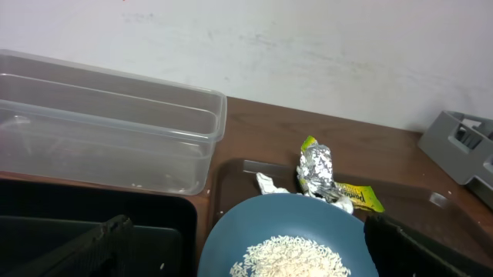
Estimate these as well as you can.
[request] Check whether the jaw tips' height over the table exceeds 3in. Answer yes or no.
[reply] Yes
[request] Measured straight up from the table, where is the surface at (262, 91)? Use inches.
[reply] Around 1.3in
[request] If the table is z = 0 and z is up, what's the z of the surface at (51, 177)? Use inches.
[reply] Around 0.0in
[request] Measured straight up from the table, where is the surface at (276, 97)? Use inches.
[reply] Around 1.0in
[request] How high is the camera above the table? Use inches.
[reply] Around 9.5in
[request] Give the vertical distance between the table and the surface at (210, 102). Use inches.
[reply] Around 3.3in
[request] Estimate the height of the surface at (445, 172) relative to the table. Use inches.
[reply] Around 0.0in
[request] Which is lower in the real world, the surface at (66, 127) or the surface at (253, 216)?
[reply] The surface at (253, 216)
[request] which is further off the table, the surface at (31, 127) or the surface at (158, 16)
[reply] The surface at (158, 16)
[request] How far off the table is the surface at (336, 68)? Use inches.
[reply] Around 4.9in
